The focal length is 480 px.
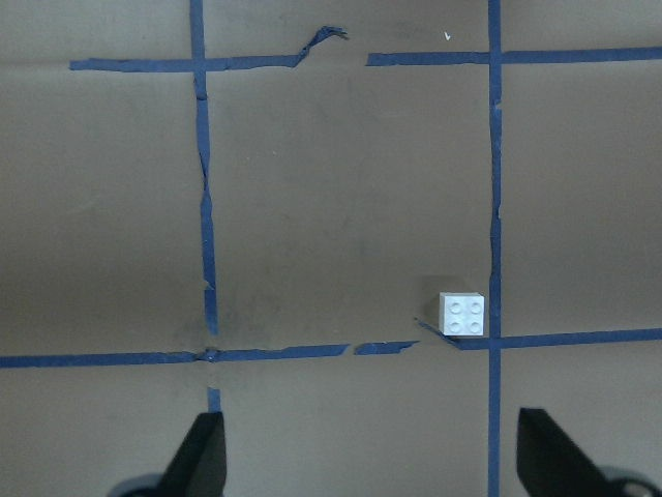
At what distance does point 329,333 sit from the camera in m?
0.41

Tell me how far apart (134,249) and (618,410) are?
1.432 feet

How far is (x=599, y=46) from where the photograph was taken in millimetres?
393

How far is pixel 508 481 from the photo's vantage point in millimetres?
422

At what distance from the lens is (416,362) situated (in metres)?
0.41

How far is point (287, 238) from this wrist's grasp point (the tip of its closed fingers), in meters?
0.25

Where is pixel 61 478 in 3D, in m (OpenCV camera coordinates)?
(-0.232, 0.197, 0.408)

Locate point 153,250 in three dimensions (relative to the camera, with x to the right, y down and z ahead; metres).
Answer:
(-0.147, 0.001, 0.395)

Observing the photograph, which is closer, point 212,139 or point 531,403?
point 212,139

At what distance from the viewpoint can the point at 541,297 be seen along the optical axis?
1.343ft

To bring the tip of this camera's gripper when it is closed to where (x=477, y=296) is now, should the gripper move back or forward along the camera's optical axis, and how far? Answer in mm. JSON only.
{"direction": "forward", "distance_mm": 224}

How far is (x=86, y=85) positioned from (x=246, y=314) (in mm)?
224

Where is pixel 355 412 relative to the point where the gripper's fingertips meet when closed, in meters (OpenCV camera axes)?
(0.007, 0.083, 0.252)

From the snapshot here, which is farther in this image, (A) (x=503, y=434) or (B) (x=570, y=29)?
(A) (x=503, y=434)

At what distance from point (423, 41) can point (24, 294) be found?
386 mm

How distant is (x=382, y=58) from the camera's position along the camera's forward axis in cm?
38.8

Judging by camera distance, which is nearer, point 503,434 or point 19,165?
point 19,165

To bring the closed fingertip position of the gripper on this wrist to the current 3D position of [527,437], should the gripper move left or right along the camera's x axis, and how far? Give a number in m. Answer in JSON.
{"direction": "right", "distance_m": 0.044}

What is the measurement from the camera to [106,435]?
40.6 centimetres

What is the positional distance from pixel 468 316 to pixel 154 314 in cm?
25.6

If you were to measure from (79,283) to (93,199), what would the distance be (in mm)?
70

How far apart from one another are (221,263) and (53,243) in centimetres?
13.8

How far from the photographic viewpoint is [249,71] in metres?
0.39

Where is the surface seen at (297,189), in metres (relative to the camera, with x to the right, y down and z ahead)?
(-0.029, -0.048, 0.395)

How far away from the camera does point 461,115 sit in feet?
1.29
